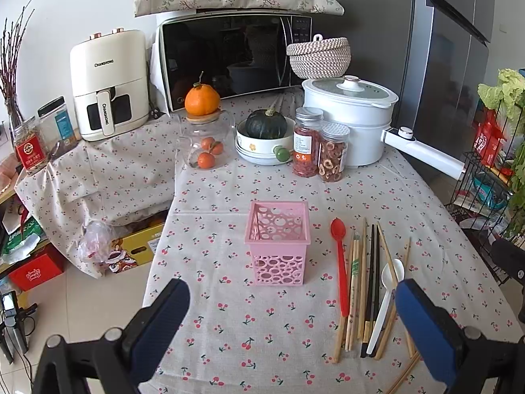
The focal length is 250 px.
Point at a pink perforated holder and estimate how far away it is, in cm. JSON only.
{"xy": [277, 246], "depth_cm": 28.5}
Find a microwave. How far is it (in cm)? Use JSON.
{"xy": [230, 60], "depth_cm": 55.7}
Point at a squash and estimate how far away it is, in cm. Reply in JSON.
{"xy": [266, 136], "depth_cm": 54.2}
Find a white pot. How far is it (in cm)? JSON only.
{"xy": [349, 116], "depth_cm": 47.7}
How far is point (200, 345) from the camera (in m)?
0.27
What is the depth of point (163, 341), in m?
0.08
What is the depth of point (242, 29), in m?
0.51
